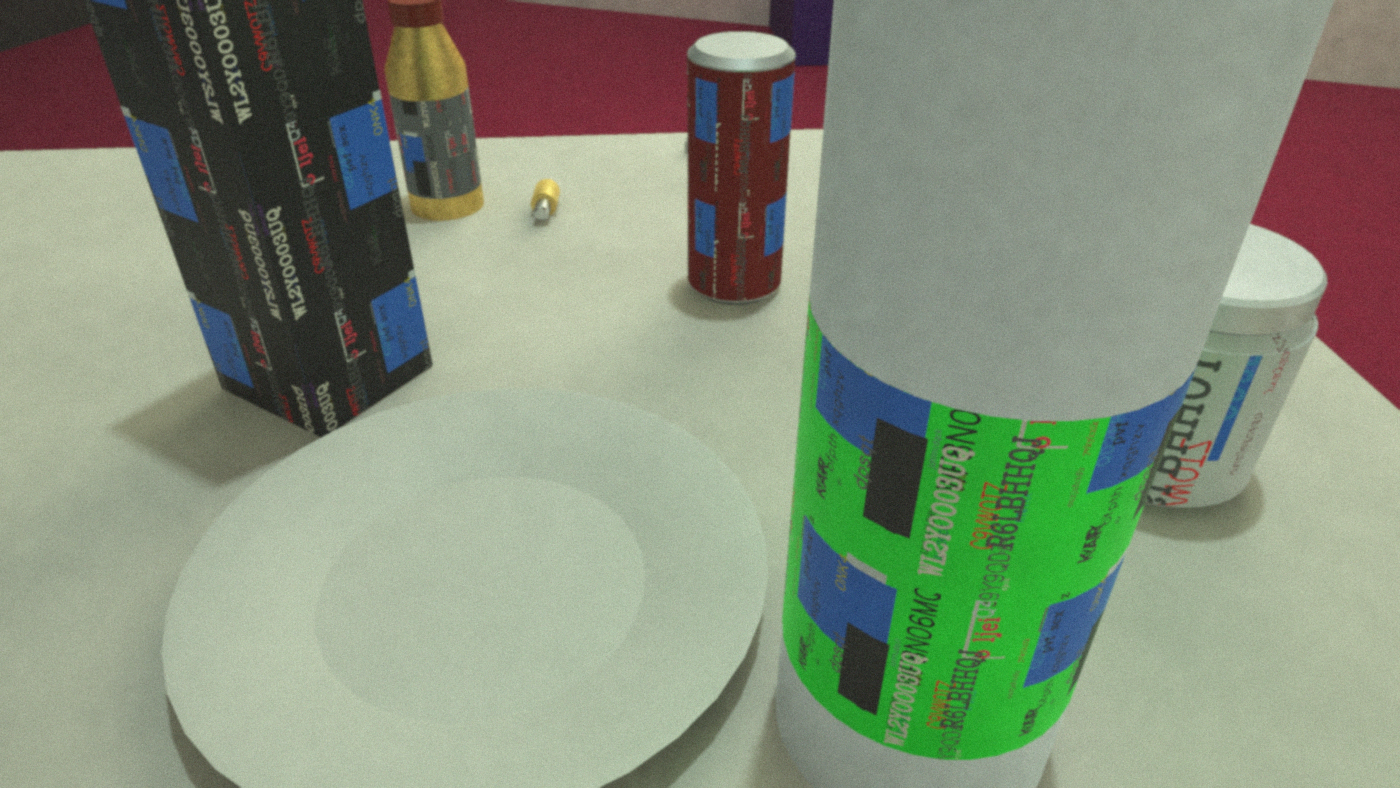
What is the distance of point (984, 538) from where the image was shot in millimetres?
208

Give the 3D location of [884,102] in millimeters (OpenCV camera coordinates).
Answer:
(33, -52, 171)

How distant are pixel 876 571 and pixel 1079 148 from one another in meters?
0.11

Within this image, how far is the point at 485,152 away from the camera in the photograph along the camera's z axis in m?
0.70

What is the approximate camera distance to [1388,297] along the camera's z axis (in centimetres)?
183.4

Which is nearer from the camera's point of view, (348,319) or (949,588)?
(949,588)

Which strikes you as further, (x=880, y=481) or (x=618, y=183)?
(x=618, y=183)

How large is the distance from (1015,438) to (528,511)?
23.9cm

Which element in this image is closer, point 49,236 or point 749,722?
point 749,722

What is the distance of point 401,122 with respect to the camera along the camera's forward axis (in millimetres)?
576

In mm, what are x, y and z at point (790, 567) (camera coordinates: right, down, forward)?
(26, 49, 269)

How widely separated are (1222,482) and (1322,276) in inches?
3.41

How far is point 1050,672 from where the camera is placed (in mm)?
241

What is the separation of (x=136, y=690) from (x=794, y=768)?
221 millimetres

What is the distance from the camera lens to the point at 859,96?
17.7cm

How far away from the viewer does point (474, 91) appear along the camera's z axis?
9.083ft

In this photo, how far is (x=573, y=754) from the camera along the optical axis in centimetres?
28.6
